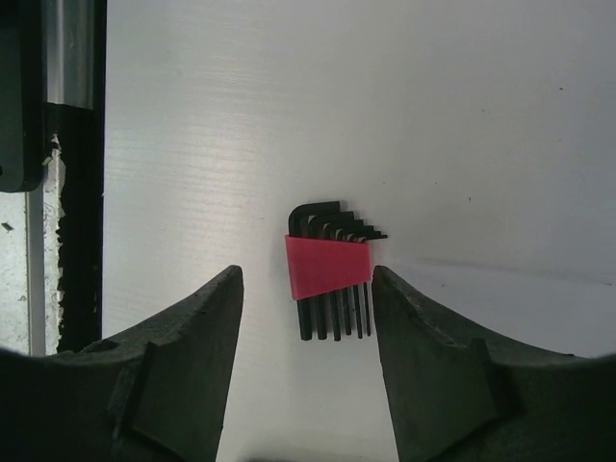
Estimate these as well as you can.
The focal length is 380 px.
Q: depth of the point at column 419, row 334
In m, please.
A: Estimated at 0.086 m.
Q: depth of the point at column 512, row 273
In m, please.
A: Estimated at 0.154 m.
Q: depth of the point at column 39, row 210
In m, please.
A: Estimated at 0.182 m.
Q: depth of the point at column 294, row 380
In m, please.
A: Estimated at 0.179 m.
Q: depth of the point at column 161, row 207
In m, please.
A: Estimated at 0.174 m.
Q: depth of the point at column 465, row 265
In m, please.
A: Estimated at 0.156 m.
